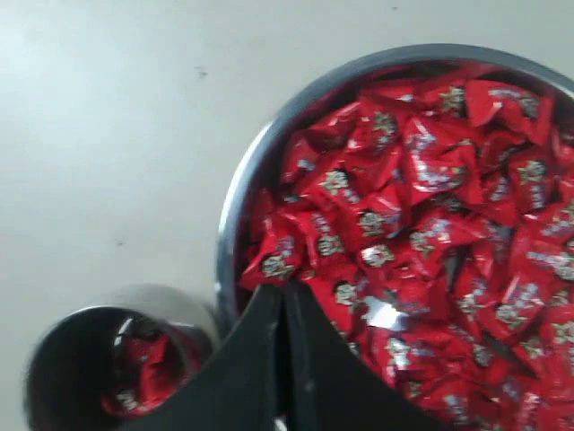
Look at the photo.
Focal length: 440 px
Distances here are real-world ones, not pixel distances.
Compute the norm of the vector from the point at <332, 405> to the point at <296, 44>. Approximately 0.238 m.
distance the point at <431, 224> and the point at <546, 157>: Approximately 0.070 m.
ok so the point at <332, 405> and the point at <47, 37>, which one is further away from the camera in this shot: The point at <47, 37>.
